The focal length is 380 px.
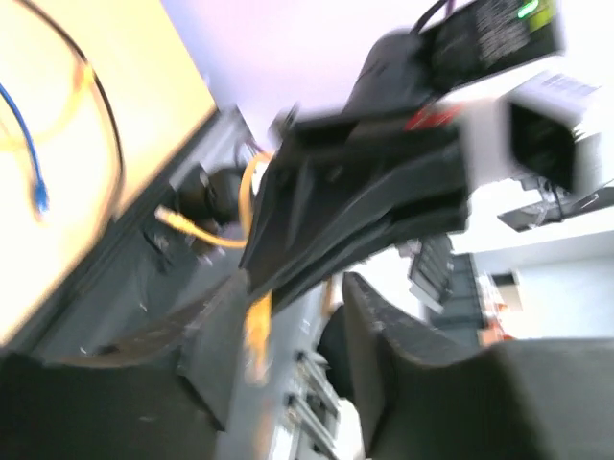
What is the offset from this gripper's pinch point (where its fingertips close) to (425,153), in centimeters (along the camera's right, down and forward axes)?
(5.6, -5.2, 1.3)

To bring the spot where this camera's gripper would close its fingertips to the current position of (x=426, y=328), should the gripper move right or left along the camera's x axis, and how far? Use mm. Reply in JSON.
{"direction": "right", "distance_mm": 32}

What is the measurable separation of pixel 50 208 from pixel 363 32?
0.580 m

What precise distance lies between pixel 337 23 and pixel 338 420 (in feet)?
3.040

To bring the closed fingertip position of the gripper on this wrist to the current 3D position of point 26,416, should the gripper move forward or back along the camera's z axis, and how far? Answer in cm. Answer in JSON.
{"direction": "back", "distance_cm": 9.9}

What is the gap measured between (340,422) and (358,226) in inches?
37.36

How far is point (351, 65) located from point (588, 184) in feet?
2.160

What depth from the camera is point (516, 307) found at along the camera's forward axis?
8.892ft

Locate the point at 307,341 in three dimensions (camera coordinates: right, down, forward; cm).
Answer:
(-0.6, 27.1, 95.9)

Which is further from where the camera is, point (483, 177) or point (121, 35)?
point (121, 35)

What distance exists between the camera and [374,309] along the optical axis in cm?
11.4

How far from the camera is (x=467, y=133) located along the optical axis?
16.8cm

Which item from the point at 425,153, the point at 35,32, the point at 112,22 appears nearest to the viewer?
the point at 425,153

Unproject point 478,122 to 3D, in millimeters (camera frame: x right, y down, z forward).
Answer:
(76, -51, 167)

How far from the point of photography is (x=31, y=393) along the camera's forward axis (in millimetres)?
51

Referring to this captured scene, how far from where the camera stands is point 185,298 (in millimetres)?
111

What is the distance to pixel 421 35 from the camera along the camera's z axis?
8.53 inches

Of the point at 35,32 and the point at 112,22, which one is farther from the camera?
the point at 112,22

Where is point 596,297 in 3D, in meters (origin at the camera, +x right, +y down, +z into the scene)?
(1.983, 0.430, 2.569)

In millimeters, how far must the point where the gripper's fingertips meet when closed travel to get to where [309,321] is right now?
866

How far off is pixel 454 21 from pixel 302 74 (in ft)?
1.976

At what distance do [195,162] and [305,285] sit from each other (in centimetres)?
55.6

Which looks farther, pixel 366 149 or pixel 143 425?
pixel 366 149

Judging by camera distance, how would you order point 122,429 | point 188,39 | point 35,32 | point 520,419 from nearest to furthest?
1. point 520,419
2. point 122,429
3. point 35,32
4. point 188,39

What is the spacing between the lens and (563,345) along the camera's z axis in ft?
0.140

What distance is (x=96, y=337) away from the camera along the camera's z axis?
0.081 metres

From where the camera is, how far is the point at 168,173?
2.001 feet
